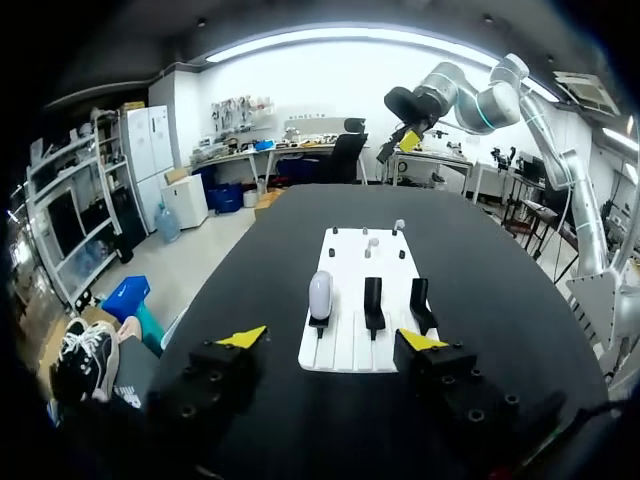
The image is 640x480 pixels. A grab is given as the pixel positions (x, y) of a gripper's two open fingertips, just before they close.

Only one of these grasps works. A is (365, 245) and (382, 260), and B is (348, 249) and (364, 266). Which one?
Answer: A

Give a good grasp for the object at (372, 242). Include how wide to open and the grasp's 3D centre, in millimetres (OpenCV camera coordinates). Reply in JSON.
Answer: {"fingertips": [[353, 252], [388, 252]], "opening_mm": 59, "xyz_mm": [61, 2, 351]}

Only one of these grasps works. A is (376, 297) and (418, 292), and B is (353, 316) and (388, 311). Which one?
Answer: B

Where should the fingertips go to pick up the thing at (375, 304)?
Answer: [[354, 313], [389, 314]]

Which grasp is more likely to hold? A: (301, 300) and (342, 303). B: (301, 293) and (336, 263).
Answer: A

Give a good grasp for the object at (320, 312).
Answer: [[301, 303], [340, 306]]

